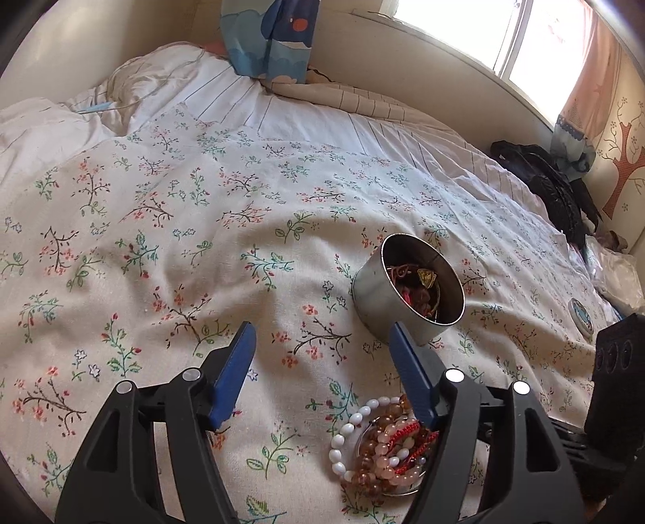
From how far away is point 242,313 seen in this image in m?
0.176

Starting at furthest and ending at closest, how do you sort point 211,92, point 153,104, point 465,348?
point 211,92 > point 153,104 > point 465,348

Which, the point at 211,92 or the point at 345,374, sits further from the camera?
the point at 211,92

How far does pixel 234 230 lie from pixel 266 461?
189 millimetres

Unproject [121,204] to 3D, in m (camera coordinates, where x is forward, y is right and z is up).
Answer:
(0.214, -0.230, 0.067)

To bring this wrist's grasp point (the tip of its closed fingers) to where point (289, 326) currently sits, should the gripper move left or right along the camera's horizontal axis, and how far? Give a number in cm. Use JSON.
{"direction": "left", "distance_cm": 2.2}

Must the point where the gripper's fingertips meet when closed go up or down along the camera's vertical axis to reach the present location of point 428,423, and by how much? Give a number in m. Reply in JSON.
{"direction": "down", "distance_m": 0.018}

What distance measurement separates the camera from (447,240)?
29.1cm

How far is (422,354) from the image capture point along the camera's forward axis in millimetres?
90

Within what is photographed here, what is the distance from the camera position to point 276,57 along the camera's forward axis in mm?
595

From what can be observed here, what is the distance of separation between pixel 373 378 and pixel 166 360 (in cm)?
15.5

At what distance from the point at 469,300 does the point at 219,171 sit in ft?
1.174

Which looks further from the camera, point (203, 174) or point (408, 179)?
point (408, 179)

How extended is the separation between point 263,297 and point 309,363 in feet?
0.193

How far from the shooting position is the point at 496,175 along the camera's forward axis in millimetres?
643

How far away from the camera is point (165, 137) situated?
33.9 centimetres

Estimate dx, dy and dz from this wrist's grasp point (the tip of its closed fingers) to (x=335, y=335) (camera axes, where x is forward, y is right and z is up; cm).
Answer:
(5.1, 1.2, -2.0)

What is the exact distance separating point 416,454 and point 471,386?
0.103 metres

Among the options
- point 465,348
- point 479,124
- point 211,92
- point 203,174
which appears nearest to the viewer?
point 465,348

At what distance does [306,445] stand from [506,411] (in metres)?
0.121

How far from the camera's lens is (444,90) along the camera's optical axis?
777mm

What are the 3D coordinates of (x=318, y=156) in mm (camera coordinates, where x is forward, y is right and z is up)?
(398, -4, 182)

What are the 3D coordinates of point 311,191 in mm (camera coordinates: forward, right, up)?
(317, -12, 94)

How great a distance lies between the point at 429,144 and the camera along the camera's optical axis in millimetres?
627

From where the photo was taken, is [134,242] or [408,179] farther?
[408,179]

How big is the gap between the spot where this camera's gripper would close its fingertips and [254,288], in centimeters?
7.4

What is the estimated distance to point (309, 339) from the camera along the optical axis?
0.171 metres
